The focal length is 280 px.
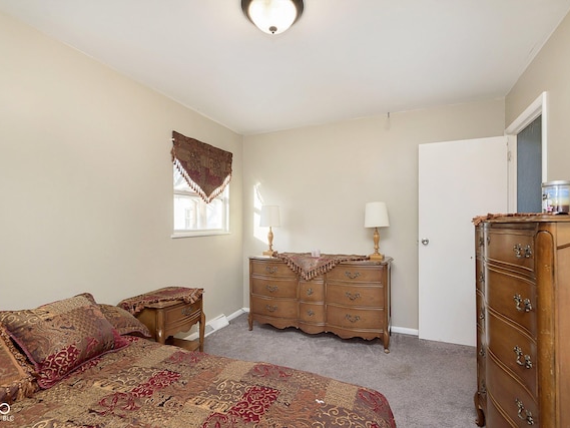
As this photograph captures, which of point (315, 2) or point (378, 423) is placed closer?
point (378, 423)

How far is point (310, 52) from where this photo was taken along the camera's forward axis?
212 cm

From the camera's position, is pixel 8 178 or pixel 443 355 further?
pixel 443 355

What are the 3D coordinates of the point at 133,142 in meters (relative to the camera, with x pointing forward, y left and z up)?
(2.58, 1.37, 0.65)

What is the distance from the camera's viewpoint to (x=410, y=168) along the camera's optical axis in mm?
3264

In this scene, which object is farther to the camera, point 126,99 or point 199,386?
point 126,99

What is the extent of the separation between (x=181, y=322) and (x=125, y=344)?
2.48 ft

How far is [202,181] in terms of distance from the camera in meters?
3.31

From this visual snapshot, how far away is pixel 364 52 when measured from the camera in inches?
83.0

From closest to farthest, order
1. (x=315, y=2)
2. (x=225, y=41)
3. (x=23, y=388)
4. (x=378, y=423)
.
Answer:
1. (x=378, y=423)
2. (x=23, y=388)
3. (x=315, y=2)
4. (x=225, y=41)

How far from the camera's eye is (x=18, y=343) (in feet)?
4.48

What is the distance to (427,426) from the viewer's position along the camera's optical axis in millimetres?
1743

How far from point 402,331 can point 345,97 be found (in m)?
2.74

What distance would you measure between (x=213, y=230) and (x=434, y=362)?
2814 mm

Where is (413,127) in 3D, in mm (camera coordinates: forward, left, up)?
(3246, -1522, 1022)

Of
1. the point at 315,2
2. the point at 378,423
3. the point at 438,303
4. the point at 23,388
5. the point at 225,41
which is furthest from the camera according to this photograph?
the point at 438,303

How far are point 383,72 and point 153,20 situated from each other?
1792 mm

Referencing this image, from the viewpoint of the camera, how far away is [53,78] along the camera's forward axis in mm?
1996

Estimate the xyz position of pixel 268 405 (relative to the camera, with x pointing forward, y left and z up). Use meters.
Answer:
(1.09, 0.06, -0.75)

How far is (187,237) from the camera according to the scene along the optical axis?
10.3 ft

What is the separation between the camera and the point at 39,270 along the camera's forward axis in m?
1.91

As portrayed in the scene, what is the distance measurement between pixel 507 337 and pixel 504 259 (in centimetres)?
36

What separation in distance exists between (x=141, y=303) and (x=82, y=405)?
1220 millimetres
